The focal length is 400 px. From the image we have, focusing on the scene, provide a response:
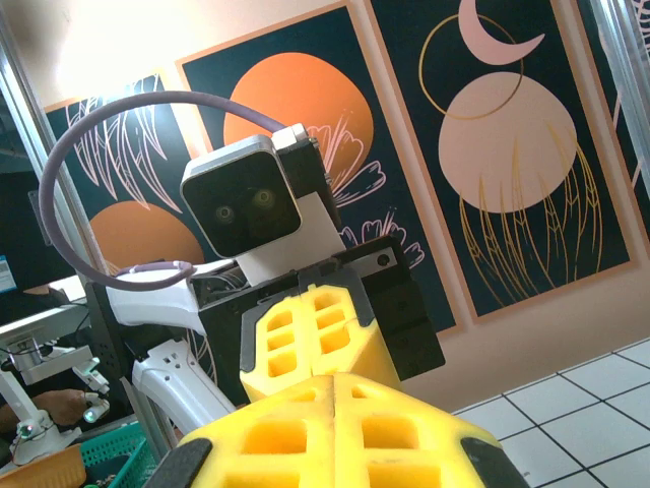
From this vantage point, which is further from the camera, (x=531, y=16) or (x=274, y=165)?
(x=531, y=16)

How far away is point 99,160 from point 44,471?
506 mm

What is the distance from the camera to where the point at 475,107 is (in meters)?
0.718

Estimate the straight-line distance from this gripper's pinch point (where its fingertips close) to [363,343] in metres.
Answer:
0.036

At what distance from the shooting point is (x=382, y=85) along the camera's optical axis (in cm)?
70.6

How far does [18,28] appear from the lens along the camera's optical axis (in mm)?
689

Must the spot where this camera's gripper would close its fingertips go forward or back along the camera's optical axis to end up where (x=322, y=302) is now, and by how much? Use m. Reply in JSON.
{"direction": "forward", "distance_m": 0.068}

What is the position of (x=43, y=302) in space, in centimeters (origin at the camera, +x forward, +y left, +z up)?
(78.5, 55.6, -10.7)

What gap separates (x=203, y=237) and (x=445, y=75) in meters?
0.518

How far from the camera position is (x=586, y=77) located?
2.370 ft

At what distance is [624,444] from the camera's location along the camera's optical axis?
19.00 inches

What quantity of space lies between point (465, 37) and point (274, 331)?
0.740m

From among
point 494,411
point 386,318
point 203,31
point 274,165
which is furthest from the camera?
point 203,31

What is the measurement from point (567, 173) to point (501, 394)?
41.8 cm

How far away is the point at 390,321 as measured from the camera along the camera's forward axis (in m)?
0.194

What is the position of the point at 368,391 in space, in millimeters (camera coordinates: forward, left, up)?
(80, -9, -29)

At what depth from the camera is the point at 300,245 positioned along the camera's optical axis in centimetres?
23.6

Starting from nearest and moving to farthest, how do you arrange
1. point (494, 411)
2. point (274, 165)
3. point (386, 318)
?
point (274, 165) → point (386, 318) → point (494, 411)

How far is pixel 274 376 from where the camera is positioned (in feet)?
0.443

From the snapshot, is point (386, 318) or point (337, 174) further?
point (337, 174)

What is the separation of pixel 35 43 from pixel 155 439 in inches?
28.52

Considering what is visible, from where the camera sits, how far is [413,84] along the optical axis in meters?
0.709

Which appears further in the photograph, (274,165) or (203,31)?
(203,31)

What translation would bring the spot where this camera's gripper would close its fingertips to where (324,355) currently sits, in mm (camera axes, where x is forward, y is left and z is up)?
(36, 2, 0)

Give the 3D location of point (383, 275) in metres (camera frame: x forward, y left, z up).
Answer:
(0.196, -0.029, -0.013)

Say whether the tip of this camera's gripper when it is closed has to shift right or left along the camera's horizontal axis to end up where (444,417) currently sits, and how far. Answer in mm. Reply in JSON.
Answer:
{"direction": "right", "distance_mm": 19}

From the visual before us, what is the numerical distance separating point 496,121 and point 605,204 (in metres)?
0.260
